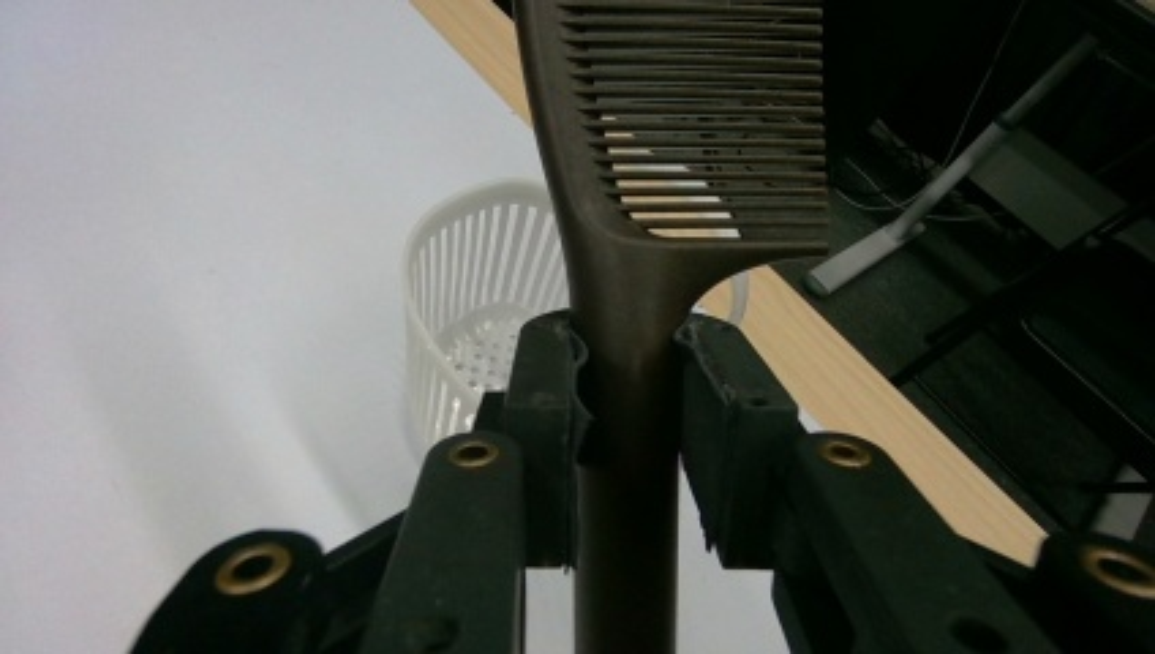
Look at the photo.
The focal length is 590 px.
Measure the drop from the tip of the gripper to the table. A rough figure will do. I'd estimate 18 centimeters.
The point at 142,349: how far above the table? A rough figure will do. Its height is 0 centimeters.
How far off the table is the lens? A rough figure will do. It's 27 centimeters up.
